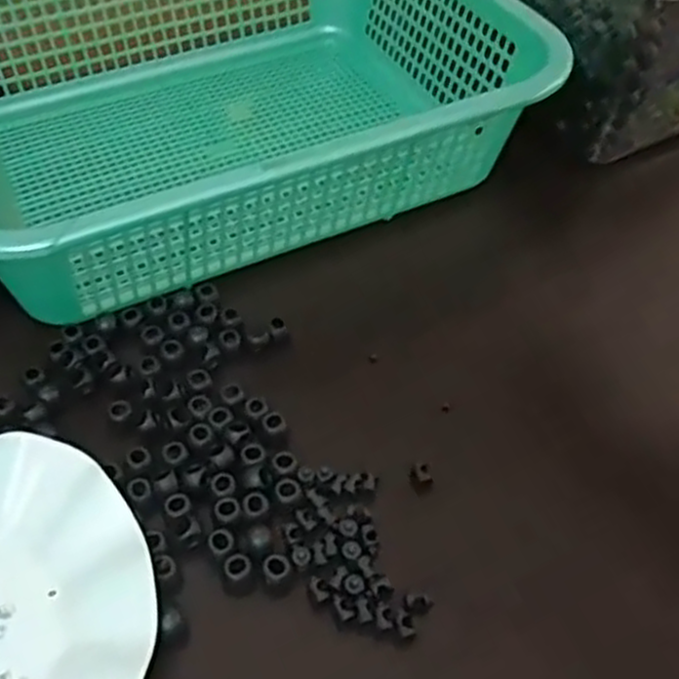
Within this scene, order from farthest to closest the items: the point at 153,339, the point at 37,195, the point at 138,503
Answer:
the point at 37,195
the point at 153,339
the point at 138,503

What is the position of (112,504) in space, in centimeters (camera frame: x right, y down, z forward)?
(-10.5, 7.6, 35.6)

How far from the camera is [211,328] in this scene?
1.456 feet

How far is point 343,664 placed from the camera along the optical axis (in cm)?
34.6

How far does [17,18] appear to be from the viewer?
53.7 cm

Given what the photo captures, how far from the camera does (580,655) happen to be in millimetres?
358

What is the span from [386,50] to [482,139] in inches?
6.90

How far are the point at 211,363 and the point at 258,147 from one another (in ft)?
0.641

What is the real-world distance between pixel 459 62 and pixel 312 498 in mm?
338

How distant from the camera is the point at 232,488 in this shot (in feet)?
1.241

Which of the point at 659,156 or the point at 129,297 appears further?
the point at 659,156

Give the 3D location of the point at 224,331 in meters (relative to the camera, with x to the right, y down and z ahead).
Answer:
(-0.065, -0.005, 0.436)

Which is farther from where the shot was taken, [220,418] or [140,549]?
[220,418]

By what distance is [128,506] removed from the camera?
35.7 cm

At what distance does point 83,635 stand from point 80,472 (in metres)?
0.073

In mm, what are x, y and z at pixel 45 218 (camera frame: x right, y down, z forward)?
(-195, -81, 500)

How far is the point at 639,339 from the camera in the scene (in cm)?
54.1

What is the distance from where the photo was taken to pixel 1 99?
0.561 metres

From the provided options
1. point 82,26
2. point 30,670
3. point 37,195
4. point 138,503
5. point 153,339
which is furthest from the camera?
point 82,26

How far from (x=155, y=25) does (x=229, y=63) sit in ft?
0.212

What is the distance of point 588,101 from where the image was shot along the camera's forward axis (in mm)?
537

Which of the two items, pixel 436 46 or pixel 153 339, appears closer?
pixel 153 339
